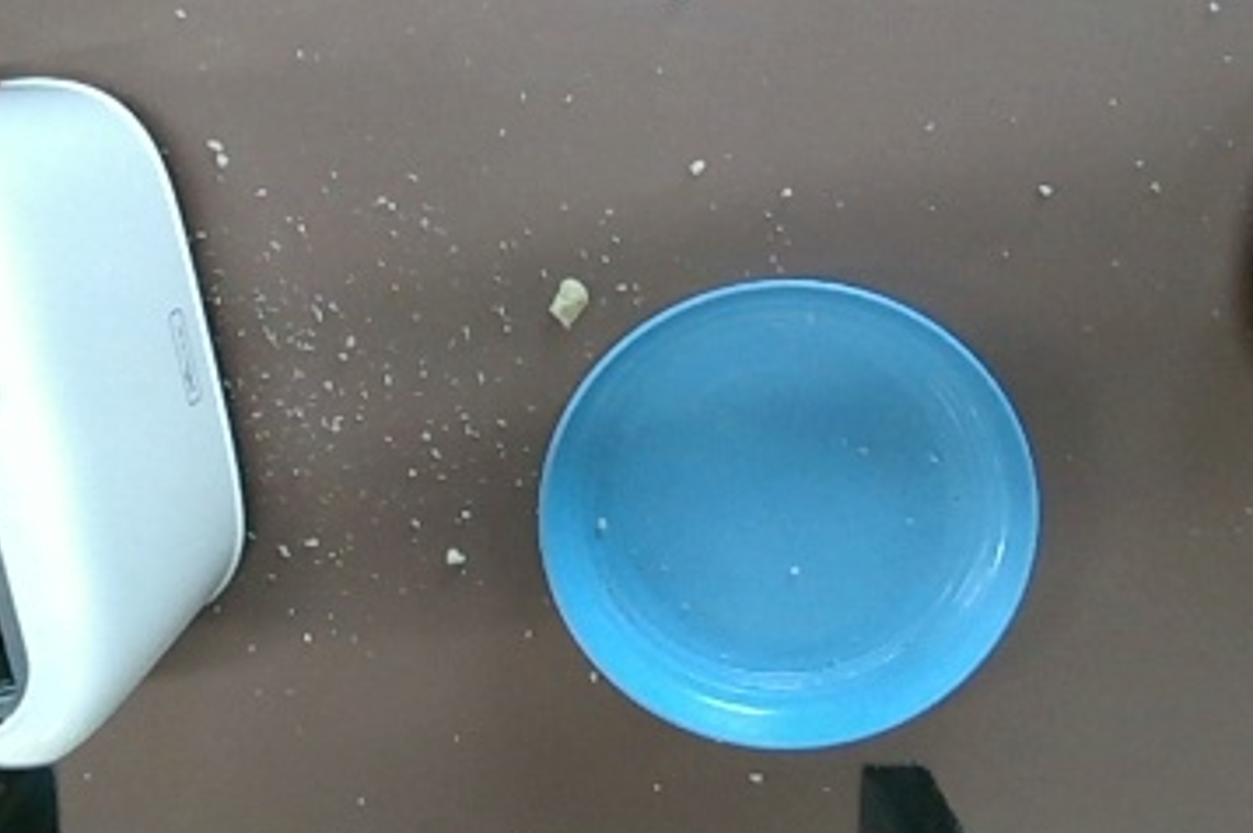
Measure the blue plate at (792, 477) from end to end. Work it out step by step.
True size ≈ 19.8 cm
Edges: (540, 514), (1037, 514)
Apparent size = 1037 − 540 = 497 px
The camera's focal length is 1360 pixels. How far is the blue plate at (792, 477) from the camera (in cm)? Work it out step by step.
Distance from the camera = focal length × true size ÷ apparent size = 1360 × 19.8 ÷ 497 = 54.2 cm
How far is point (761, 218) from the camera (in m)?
0.543
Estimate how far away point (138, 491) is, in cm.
46.7
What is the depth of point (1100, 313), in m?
0.539
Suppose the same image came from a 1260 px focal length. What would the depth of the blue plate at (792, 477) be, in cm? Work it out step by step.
Distance from the camera = focal length × true size ÷ apparent size = 1260 × 19.8 ÷ 497 = 50.2 cm
